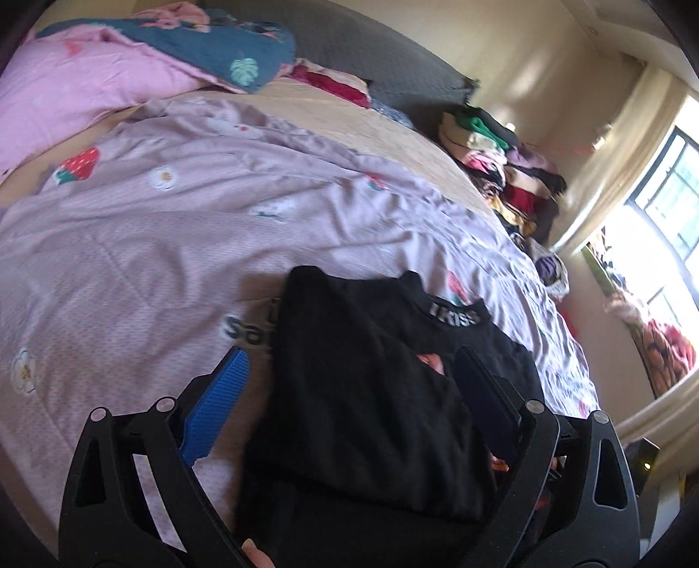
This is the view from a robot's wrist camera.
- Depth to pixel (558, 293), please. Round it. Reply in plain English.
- The z-distance from the camera to pixel (558, 293) is 129 cm.
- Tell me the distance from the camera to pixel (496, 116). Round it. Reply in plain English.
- The scene depth at pixel (496, 116) is 182 cm.
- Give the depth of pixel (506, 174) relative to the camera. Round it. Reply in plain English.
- Along the camera's viewing axis, pixel (506, 174) is 145 cm out.
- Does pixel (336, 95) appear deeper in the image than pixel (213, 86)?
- yes
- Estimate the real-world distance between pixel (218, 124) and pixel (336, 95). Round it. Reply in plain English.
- The estimated distance from pixel (336, 95) to pixel (218, 124) is 114 cm.
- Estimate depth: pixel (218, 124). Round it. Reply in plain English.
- From the viewpoint of this photo, pixel (218, 124) is 34 cm away.
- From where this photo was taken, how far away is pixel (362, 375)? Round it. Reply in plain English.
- From where the picture was taken, pixel (362, 375) is about 19 cm away.
